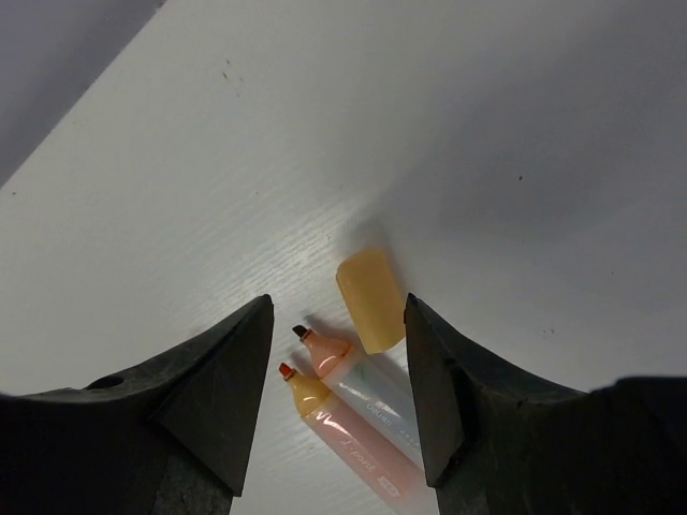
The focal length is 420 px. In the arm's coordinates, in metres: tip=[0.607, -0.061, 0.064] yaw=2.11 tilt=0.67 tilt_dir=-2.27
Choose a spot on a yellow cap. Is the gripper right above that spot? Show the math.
Yellow cap: pixel (366, 279)
Where the gripper would land: (354, 287)
Offset right in the image ≈ 0.004 m
Offset up in the image ≈ 0.003 m
Image right, in the arm's axes = (cos(yaw), sin(yaw)) = (cos(2.11), sin(2.11)) = (-0.513, 0.858)
Image up, in the arm's axes = (-sin(yaw), cos(yaw)) = (-0.858, -0.513)
Move = offset right × image right + offset up × image up = 0.004 × (-0.513, 0.858) + 0.003 × (-0.858, -0.513) = (-0.005, 0.002) m
Goal = tip + move = (0.607, -0.061) + (-0.005, 0.002) = (0.602, -0.059) m
Length of the move = √((-0.005)² + 0.002²) = 0.005 m
Lined up (within 0.02 m)? 0.005 < 0.02, so yes
